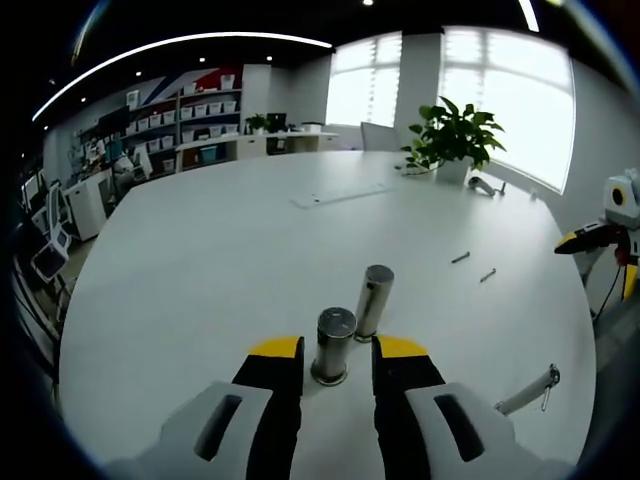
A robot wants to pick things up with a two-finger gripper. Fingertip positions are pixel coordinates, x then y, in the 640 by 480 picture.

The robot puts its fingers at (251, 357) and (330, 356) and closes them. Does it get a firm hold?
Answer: No

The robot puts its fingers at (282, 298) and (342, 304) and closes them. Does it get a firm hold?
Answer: No

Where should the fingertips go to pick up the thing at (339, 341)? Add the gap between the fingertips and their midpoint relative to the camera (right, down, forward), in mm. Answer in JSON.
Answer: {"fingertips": [[296, 343], [368, 349]], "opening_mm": 44, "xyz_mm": [-1, 62, 118]}

